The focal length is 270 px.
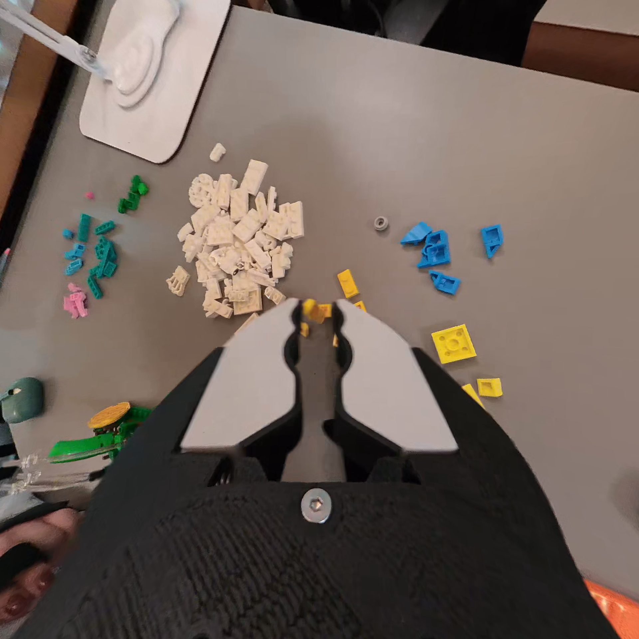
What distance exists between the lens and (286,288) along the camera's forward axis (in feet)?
0.610

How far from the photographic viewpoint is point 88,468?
25.9cm

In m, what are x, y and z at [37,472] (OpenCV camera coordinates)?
(-0.318, 0.173, 0.303)

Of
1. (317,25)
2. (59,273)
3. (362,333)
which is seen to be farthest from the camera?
(59,273)

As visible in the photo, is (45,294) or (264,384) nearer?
(264,384)

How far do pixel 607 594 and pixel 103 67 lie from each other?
574 millimetres

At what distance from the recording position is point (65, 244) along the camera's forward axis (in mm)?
345

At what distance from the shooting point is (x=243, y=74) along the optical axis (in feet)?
0.721

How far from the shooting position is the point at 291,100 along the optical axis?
0.195 meters

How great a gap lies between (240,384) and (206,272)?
15.8cm

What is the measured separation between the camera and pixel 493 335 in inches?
5.08

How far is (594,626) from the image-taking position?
0.131 feet

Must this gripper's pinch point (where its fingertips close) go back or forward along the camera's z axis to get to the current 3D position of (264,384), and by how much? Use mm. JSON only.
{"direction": "back", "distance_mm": 64}

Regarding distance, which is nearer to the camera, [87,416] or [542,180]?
[542,180]

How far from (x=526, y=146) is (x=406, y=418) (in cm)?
14.5

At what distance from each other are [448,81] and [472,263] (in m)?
0.102

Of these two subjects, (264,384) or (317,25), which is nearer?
(264,384)

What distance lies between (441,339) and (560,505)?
0.083m

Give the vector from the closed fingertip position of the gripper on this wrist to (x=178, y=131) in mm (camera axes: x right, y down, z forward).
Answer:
(-130, -166, 104)

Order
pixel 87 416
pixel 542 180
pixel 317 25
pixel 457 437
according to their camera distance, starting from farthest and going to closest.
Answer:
1. pixel 87 416
2. pixel 317 25
3. pixel 542 180
4. pixel 457 437

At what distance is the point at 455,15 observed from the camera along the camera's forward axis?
20.3cm

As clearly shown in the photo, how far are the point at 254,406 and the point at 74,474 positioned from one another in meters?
0.300

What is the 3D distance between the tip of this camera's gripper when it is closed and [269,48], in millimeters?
217

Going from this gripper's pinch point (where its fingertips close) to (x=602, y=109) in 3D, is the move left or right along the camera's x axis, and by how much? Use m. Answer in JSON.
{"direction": "right", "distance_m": 0.124}

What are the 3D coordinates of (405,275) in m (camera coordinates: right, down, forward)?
(0.048, -0.025, 0.150)

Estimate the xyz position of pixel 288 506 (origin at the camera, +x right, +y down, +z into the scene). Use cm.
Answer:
(-0.6, 3.5, 5.0)

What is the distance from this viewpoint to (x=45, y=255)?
371mm
